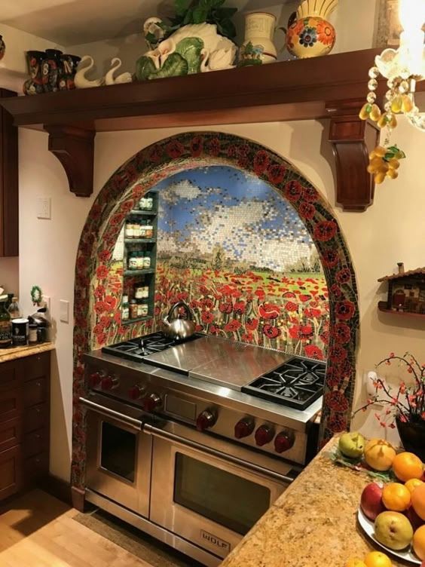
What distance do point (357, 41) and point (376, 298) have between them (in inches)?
38.1

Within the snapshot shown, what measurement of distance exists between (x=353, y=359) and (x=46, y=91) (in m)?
1.89

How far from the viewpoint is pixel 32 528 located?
260 centimetres

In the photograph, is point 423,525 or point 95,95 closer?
point 423,525

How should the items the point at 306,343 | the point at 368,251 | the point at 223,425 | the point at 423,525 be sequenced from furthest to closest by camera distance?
the point at 306,343, the point at 223,425, the point at 368,251, the point at 423,525

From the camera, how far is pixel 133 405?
8.09ft

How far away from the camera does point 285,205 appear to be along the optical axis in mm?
2576

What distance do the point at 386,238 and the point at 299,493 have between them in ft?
3.07

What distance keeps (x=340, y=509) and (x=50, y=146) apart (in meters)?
2.05

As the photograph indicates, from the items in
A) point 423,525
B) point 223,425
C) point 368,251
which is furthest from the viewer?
point 223,425

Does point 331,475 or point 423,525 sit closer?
point 423,525

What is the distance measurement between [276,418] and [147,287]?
1444 mm

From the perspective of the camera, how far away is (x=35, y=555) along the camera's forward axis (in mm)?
2404

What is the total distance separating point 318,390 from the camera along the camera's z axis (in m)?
2.15

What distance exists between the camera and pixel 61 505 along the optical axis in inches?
110

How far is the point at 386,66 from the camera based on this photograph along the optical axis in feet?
3.03

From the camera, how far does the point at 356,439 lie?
152 centimetres

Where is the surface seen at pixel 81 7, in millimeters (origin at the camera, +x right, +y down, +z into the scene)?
(-575, -1215, 2115)

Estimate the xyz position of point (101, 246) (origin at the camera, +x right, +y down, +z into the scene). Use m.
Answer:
(-0.60, -0.20, 2.60)

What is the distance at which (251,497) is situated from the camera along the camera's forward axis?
2104 millimetres

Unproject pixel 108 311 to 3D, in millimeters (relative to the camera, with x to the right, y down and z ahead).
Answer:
(-594, 157, 2736)

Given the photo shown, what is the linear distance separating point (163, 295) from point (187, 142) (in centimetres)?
124

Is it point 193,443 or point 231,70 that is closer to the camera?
point 231,70
